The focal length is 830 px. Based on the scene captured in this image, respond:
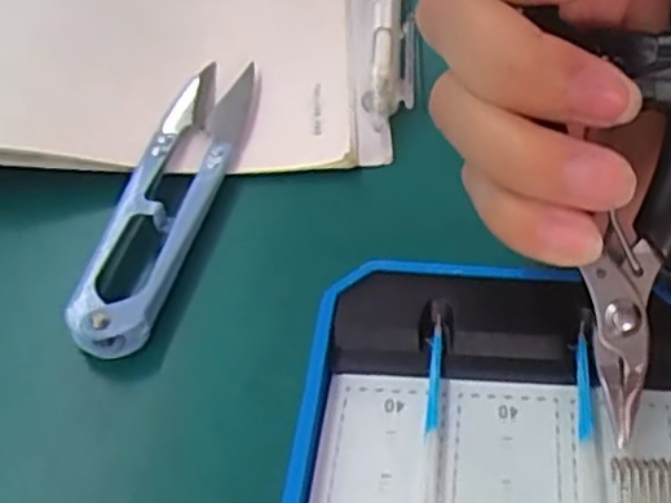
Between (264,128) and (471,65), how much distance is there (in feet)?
0.342

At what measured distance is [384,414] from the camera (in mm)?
187

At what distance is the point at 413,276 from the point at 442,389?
0.099 feet

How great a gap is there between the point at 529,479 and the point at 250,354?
73mm

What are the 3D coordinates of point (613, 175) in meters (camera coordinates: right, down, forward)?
(0.052, -0.014, 0.148)

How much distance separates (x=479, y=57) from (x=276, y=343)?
0.088 m

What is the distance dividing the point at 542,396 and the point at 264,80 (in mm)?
137

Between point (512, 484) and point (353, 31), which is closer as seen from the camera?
point (512, 484)

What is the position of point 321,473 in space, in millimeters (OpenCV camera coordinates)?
(-2, 47, 179)

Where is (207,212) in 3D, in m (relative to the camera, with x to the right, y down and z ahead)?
(-0.034, -0.011, 0.236)

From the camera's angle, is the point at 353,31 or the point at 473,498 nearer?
the point at 473,498

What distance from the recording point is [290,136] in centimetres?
25.2

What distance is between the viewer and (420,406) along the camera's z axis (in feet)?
0.614

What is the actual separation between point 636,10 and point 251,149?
0.386 ft

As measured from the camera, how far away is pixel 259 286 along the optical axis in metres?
0.223

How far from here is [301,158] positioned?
0.801 ft

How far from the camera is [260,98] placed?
261 mm

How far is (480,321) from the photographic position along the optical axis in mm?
193

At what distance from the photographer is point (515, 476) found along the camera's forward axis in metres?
0.174

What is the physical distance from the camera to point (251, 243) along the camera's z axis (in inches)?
9.17
